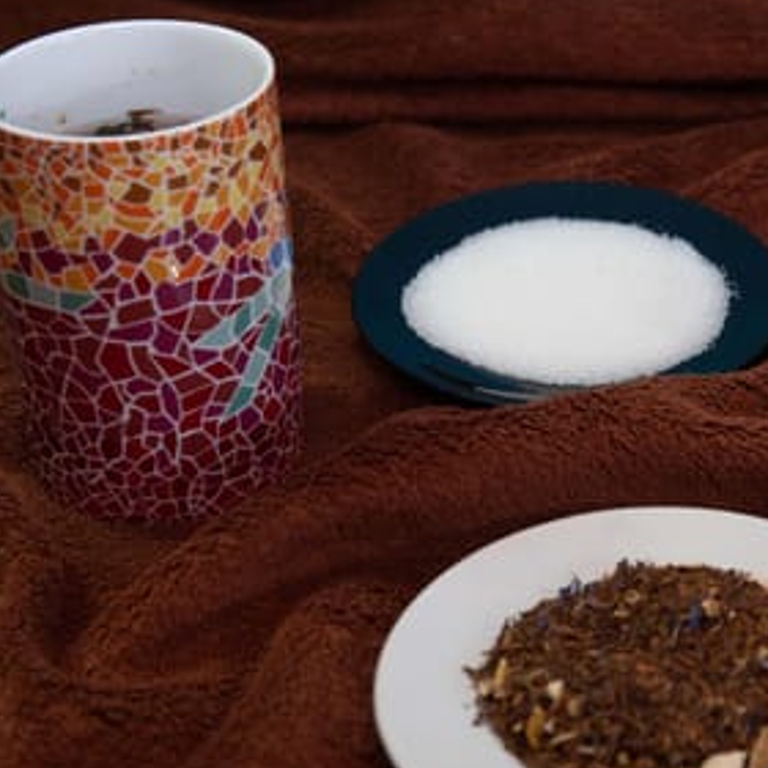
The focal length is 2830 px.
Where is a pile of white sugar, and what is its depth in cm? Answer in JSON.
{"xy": [569, 300], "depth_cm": 84.7}
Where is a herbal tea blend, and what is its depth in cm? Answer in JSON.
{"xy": [667, 689], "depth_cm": 67.2}
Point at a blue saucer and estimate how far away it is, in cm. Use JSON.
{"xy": [566, 204], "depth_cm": 89.4}
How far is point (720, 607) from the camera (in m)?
0.698
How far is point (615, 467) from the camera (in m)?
0.759
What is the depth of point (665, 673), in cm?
67.8
